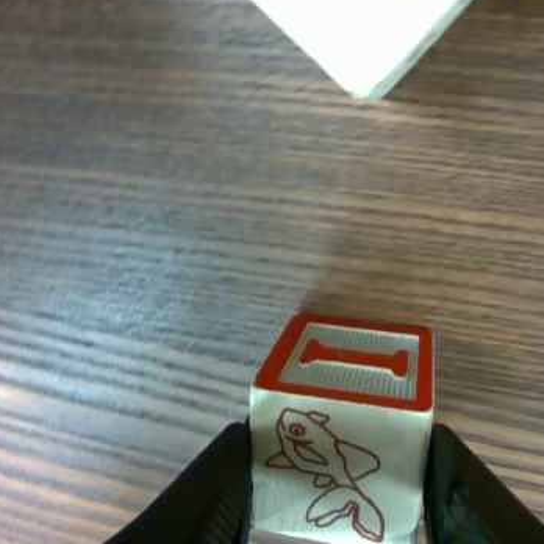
In the tool frame, the up-or-down offset from the tool line to the white cube at <341, 393> is 0.016 m up.
By my estimate, the white cube at <341, 393> is 0.085 m from the camera.
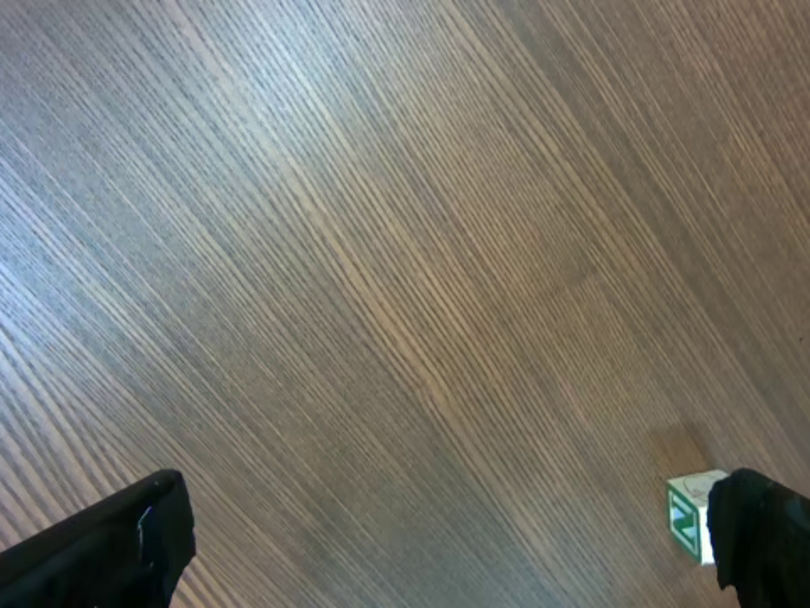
By my estimate, the small cube at <689, 488> is 0.264 m from the camera.
